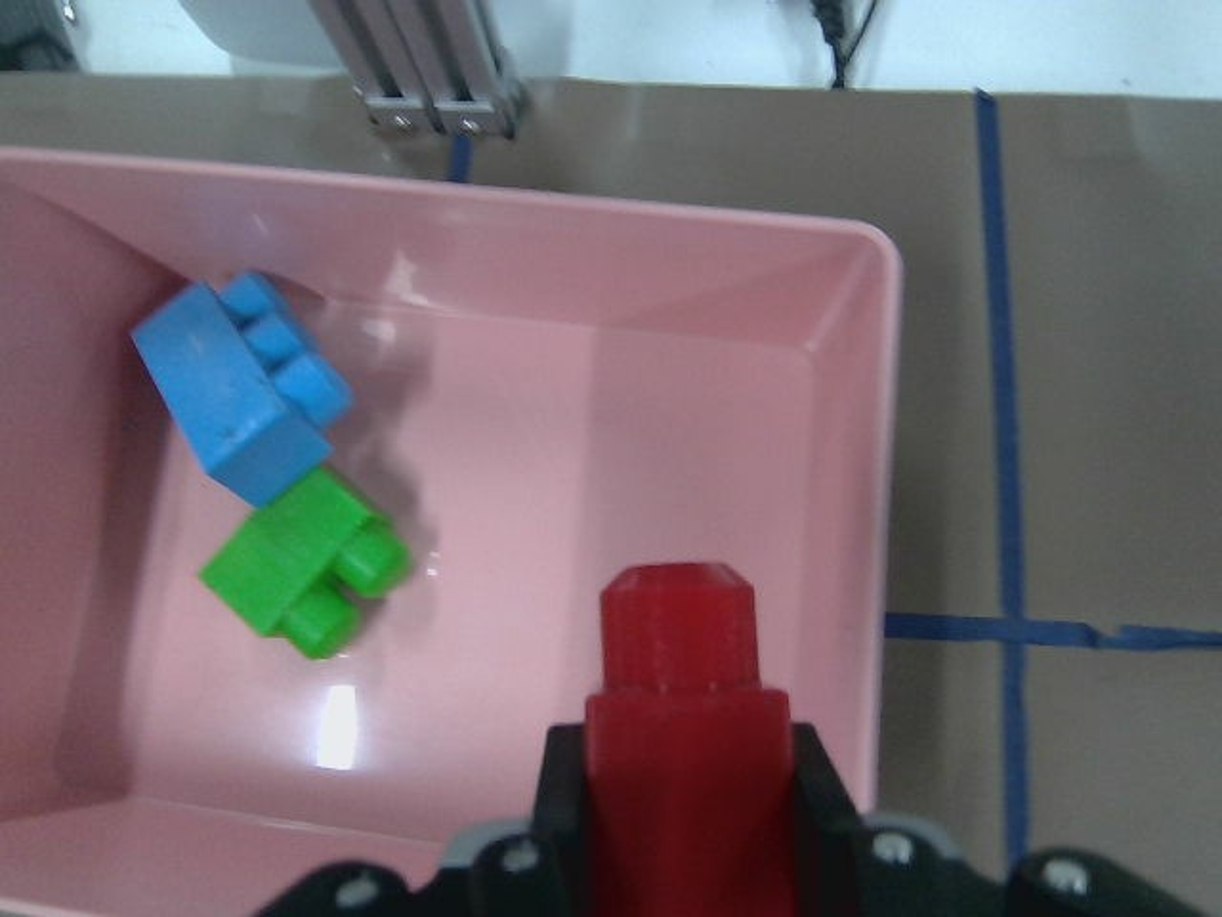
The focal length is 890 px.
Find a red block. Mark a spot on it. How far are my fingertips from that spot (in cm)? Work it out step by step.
Where the fingertips would meet: at (680, 778), depth: about 16.0 cm
Red block: at (690, 746), depth: about 13.0 cm
Ahead = object depth - fingertip depth = 13.0 - 16.0 = -3.0 cm
Right of the fingertips: about -0.1 cm
Down from the fingertips: about -1.5 cm
Distance = sqrt(ahead^2 + right^2 + down^2) = sqrt((-3.0)^2 + (-0.1)^2 + (-1.5)^2) = 3.4 cm
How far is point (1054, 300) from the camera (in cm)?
38.4
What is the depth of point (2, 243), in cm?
32.3
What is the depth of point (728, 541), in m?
0.371
